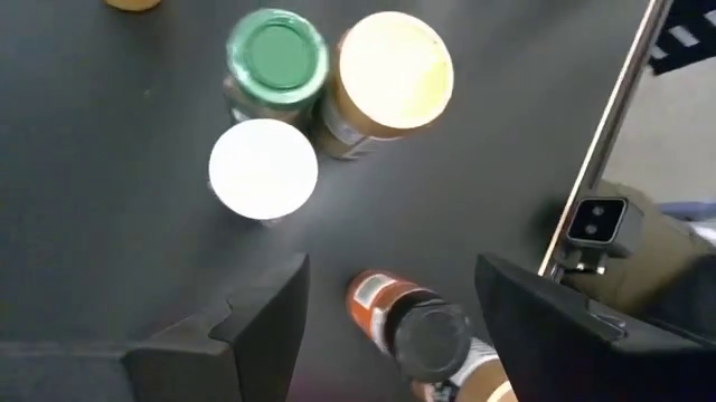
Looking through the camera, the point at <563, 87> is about 0.346 meters away.
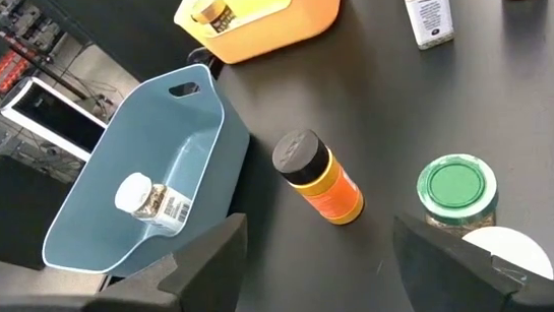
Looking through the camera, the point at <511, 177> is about 0.278 meters away.
